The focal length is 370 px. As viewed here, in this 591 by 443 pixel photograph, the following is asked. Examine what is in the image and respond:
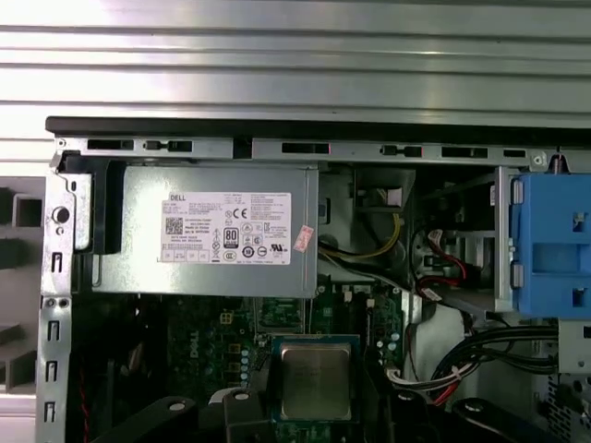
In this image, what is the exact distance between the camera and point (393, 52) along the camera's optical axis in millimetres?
380

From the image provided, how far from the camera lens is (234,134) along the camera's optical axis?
0.680ft

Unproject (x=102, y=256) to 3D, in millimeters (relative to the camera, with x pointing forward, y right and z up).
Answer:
(217, -114, -18)

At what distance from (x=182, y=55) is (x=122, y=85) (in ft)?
0.230

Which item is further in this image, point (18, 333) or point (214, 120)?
point (18, 333)

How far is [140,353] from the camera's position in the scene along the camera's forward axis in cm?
27.2

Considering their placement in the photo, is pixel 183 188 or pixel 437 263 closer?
pixel 183 188

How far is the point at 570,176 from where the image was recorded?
206 mm

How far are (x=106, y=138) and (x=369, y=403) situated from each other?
19.4 cm

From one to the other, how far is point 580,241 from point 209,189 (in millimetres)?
215

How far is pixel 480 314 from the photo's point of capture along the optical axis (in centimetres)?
22.8

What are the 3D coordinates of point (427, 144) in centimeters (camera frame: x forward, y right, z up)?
(20.9, 7.6, 4.7)

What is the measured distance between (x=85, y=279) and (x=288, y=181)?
0.433 feet

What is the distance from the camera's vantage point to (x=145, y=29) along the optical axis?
0.382m

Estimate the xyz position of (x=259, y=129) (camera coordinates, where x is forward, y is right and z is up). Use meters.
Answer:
(0.206, -0.020, 0.055)

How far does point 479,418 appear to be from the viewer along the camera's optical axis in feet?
0.325

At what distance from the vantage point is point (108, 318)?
25.3 centimetres

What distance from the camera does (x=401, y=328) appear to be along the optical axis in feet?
1.194

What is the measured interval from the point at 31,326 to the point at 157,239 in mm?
256

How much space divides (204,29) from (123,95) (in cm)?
11.0

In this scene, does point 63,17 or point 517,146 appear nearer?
point 517,146
